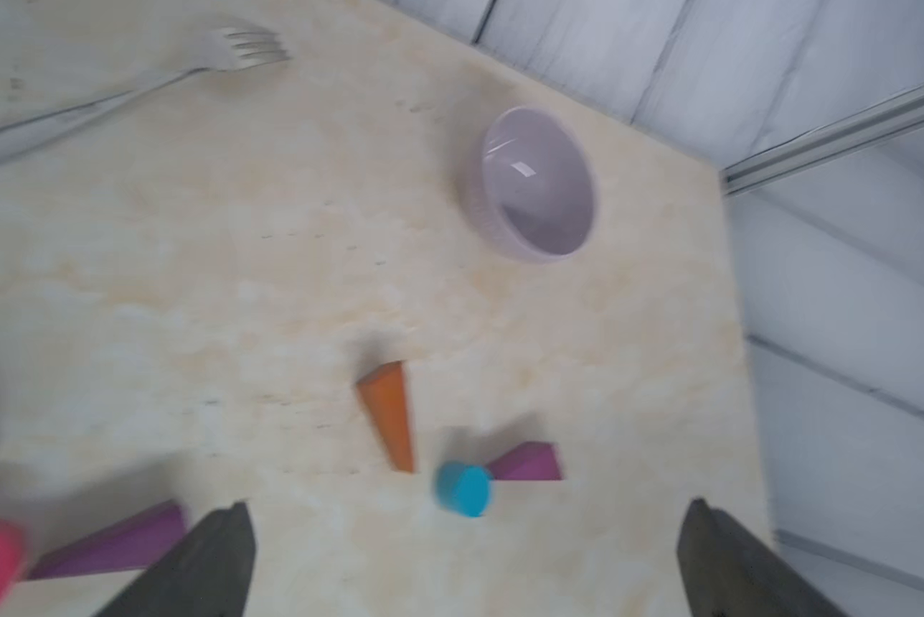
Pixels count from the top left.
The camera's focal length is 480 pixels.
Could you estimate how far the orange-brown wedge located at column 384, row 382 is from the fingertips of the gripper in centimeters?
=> 21.3
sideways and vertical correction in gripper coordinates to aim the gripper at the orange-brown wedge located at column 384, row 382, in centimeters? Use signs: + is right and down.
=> -4.1, 11.9
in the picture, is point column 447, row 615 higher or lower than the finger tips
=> lower
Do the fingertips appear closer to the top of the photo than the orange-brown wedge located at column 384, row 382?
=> no
